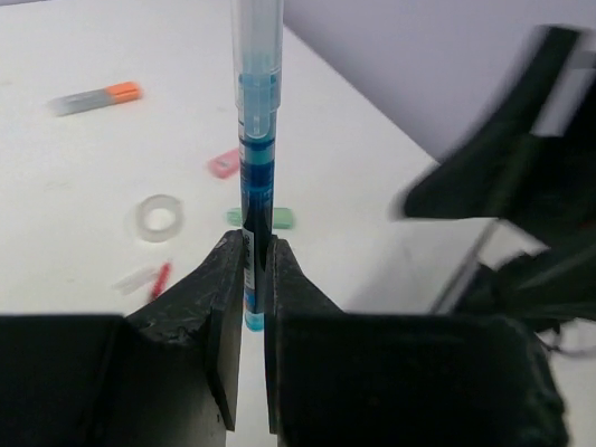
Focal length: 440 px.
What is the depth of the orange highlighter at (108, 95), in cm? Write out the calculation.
Real size: about 11.0 cm
Edges: (53, 109), (139, 88)
Apparent size = sqrt((139 - 53)^2 + (109 - 88)^2) = 89 px
Depth = focal length * real size / apparent size = 440 * 11.0 / 89 = 54.4 cm
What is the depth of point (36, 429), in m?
0.029
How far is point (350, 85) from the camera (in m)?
0.812
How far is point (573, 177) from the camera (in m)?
0.205
